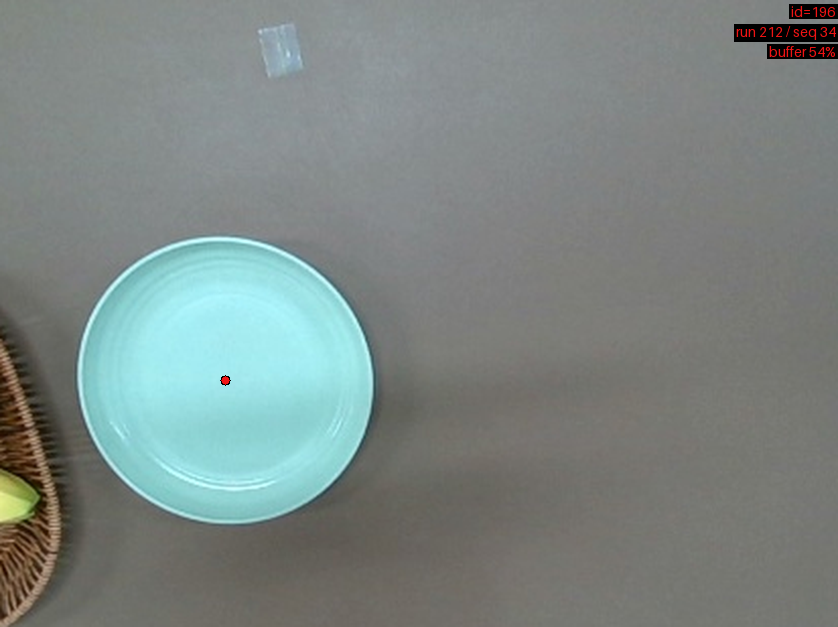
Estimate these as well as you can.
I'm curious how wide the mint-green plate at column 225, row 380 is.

Edge to edge, the mint-green plate at column 225, row 380 spans 0.199 m.

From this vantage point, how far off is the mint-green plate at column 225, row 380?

From the viewpoint of this photo, the mint-green plate at column 225, row 380 is 0.549 m away.

